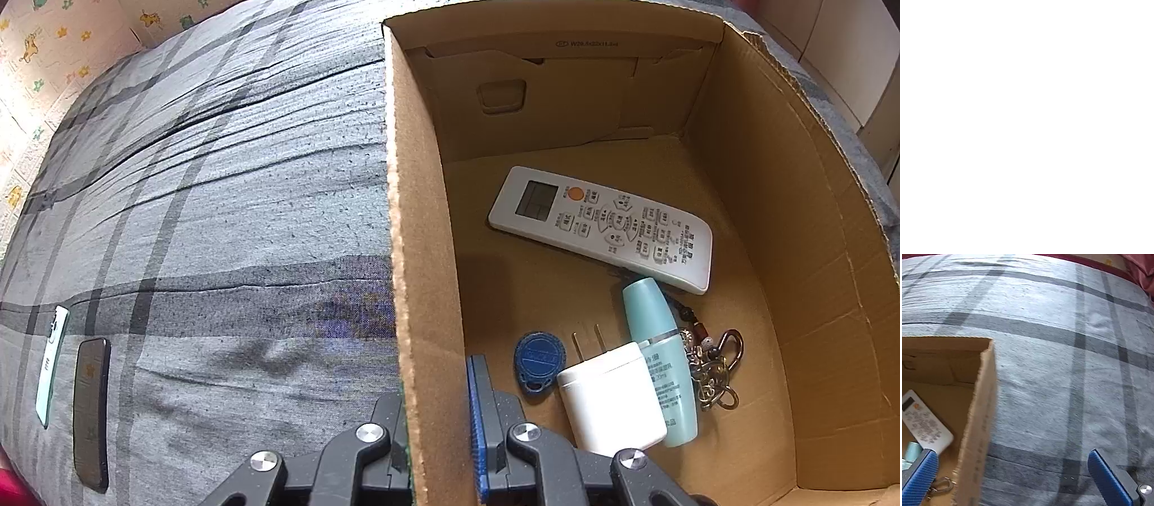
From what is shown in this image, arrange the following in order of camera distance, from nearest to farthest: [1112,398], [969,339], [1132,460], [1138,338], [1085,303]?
[969,339] < [1132,460] < [1112,398] < [1138,338] < [1085,303]

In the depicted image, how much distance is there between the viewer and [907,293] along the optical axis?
20.44 inches

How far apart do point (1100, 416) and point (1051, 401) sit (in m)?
0.094

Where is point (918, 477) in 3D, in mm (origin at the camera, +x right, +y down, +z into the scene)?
(-59, 52, 76)

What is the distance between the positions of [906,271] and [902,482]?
94.0cm

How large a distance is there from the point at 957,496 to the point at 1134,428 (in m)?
0.312

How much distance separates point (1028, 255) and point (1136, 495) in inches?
34.92

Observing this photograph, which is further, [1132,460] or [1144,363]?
[1144,363]

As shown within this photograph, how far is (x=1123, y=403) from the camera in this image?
32.9cm

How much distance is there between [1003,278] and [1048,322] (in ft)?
0.910

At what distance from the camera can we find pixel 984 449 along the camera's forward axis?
0.750 ft

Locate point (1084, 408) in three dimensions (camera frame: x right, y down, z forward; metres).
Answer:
(0.100, 0.048, 0.314)

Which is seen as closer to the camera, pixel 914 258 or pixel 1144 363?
pixel 1144 363

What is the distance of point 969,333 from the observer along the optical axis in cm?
39.8

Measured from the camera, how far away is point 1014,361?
362mm

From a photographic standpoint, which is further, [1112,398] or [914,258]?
[914,258]

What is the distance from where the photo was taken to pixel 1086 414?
1.009 feet

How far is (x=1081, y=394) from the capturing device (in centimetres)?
33.1

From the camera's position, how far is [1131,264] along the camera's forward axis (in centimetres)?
86.1

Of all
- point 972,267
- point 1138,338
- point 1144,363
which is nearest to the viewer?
point 1144,363

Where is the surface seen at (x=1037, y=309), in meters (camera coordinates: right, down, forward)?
(0.026, -0.193, 0.478)

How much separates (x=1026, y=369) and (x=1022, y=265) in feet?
1.704

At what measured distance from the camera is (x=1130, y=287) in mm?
658
